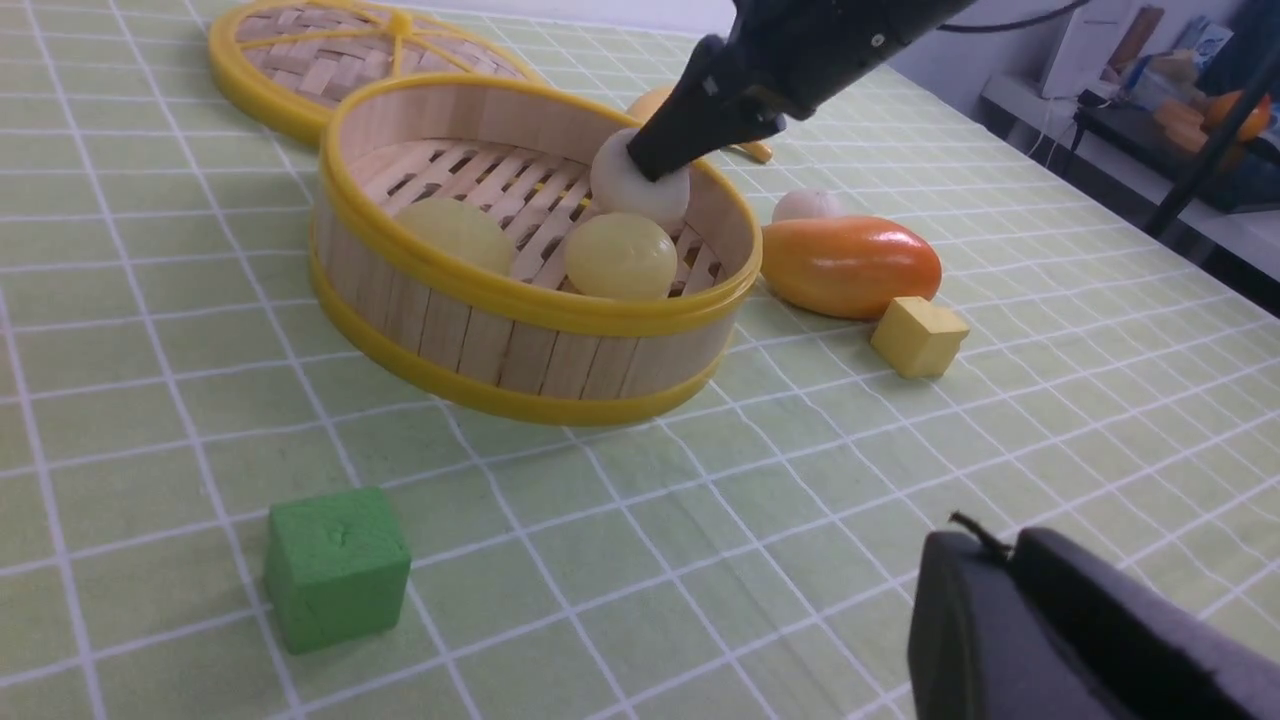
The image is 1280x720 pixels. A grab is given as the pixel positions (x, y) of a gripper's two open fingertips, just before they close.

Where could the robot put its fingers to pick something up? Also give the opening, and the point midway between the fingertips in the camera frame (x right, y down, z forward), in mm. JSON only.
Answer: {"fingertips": [[234, 607], [419, 565]], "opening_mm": 59, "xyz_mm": [-102, 70, 296]}

